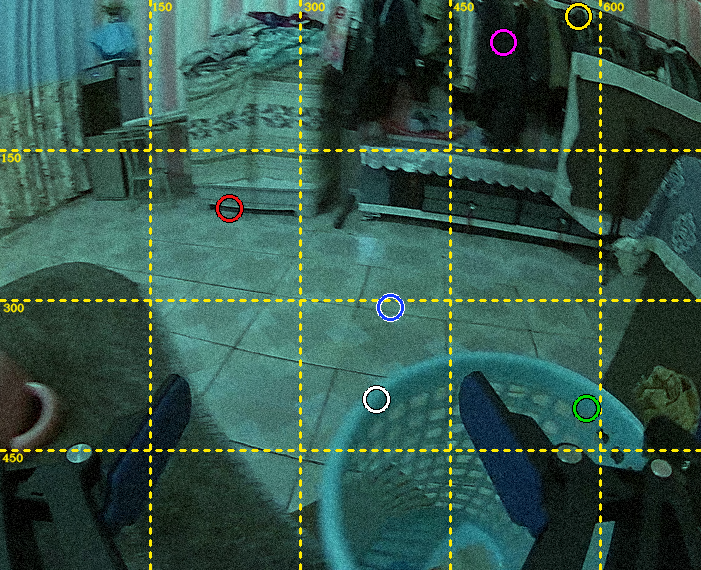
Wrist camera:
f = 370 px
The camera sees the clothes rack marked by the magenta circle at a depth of 1.267 meters.
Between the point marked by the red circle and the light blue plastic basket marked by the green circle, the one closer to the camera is the light blue plastic basket marked by the green circle.
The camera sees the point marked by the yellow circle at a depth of 1.173 meters.
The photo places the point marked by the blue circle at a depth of 1.228 meters.
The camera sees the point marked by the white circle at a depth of 0.237 meters.
